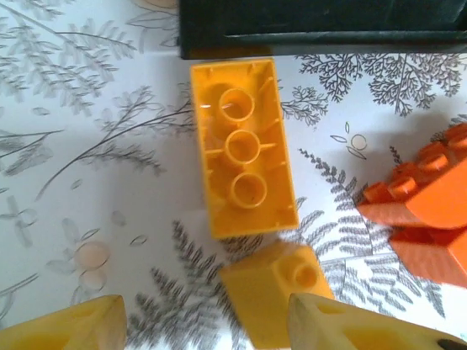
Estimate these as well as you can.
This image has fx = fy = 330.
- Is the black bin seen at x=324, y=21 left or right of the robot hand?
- right
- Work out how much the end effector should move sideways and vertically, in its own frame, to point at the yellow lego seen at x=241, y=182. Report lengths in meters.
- right by 0.013m, up by 0.021m
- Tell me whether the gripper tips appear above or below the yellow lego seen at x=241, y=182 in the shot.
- below
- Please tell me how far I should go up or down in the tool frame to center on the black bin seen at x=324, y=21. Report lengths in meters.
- up by 0.075m
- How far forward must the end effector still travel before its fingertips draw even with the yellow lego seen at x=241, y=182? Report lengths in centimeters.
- 4.1cm
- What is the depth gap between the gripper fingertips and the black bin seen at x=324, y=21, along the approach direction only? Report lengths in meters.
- 0.057m
